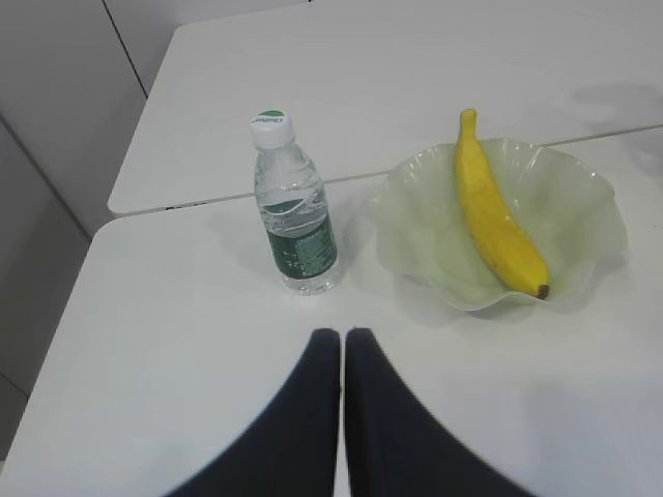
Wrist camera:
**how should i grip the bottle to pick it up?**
gently around the middle, keeping it upright

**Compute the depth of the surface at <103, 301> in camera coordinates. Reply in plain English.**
It's roughly 51.5 centimetres from the lens.

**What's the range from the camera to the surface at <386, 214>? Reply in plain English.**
The depth is 48.3 centimetres.

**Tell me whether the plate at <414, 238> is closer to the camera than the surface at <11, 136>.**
Yes

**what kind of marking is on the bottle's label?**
fine vertical lines with white text

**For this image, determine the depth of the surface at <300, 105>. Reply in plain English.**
The surface at <300, 105> sits about 74.7 centimetres away.

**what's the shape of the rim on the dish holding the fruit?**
wavy and roughly round

